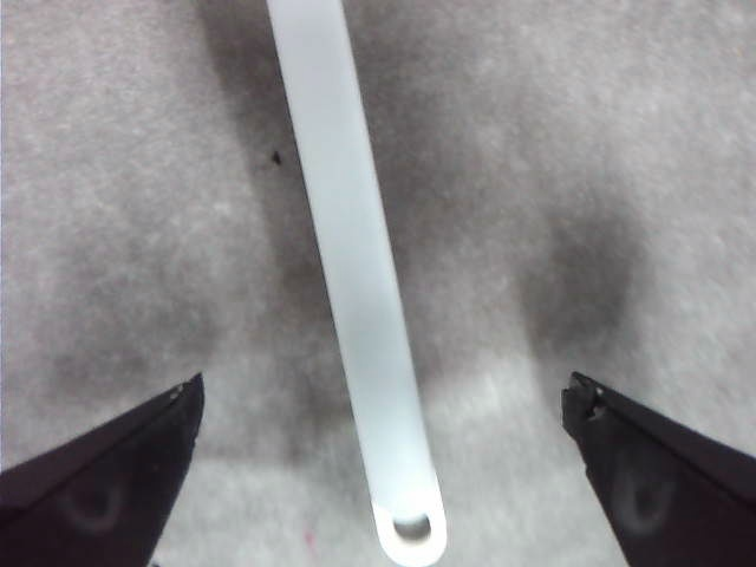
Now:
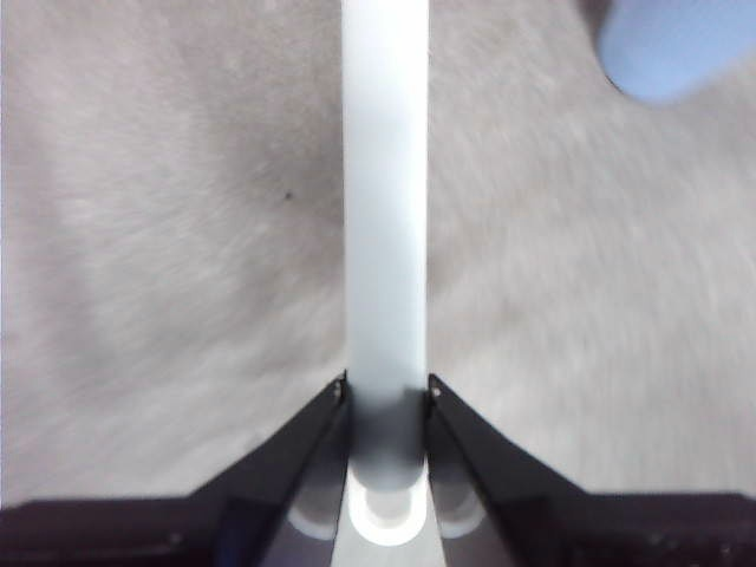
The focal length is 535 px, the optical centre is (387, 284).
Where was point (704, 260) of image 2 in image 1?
out of view
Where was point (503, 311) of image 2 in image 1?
hidden
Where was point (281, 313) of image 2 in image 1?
[235, 357]
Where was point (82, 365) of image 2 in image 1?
out of view
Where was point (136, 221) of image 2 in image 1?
[16, 165]
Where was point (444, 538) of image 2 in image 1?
on the gripper
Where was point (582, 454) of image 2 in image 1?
out of view
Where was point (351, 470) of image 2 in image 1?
moved
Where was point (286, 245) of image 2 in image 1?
[259, 243]
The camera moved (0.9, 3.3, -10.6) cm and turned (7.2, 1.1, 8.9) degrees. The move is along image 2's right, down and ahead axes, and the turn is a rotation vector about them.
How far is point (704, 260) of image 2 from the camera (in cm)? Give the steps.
Same point in image 1: out of view, so can't triangulate
Depth ≈ 27.2 cm
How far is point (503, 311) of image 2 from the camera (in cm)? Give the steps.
Same point in image 1: hidden, so can't triangulate
Depth ≈ 26.1 cm
